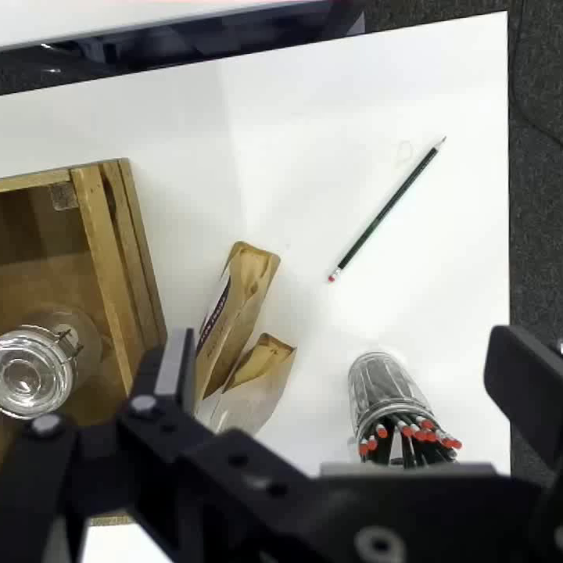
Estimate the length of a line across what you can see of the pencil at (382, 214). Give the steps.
Real span ≈ 18.9 cm
Opposite edges: (329, 281), (444, 137)
Span in pixels = √((444 - 329)² + (281 - 137)²) = 184 px
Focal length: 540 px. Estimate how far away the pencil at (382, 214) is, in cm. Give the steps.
Depth = focal length · real span / span in pixels = 540 · 18.9 / 184 = 55.5 cm
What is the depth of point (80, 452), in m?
0.107
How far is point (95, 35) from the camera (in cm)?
54.7
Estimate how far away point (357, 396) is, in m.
0.552
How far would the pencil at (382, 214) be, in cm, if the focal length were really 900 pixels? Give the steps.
Depth = focal length · real span / span in pixels = 900 · 18.9 / 184 = 92.4 cm
